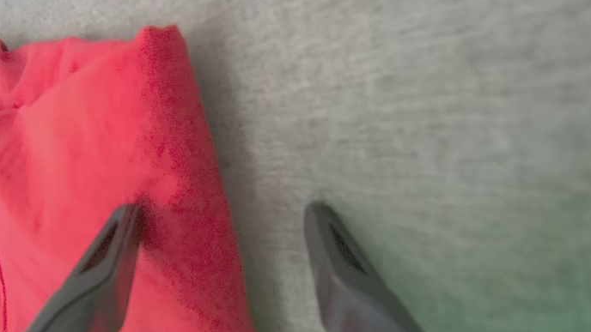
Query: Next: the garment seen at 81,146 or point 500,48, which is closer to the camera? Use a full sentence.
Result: Looking at the garment seen at 81,146 and point 500,48, what sits nearer the lens is point 500,48.
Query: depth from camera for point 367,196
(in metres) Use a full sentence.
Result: From the lens, point 367,196 is about 0.089 m away.
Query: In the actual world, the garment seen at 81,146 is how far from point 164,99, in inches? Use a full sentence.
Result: distance from the garment seen at 81,146 to point 164,99 is roughly 2.0 in
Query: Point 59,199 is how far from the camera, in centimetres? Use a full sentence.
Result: Point 59,199 lies at roughly 15.4 cm from the camera.
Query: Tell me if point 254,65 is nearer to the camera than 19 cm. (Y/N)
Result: Y
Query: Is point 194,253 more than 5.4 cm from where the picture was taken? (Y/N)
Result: Y
